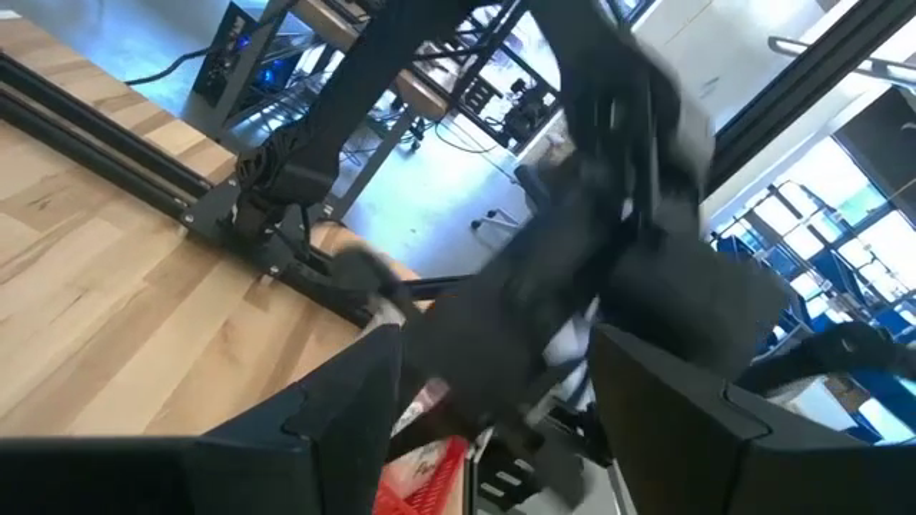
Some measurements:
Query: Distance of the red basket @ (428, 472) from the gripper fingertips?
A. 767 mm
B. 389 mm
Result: B. 389 mm
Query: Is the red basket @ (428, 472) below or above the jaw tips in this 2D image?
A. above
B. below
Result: B. below
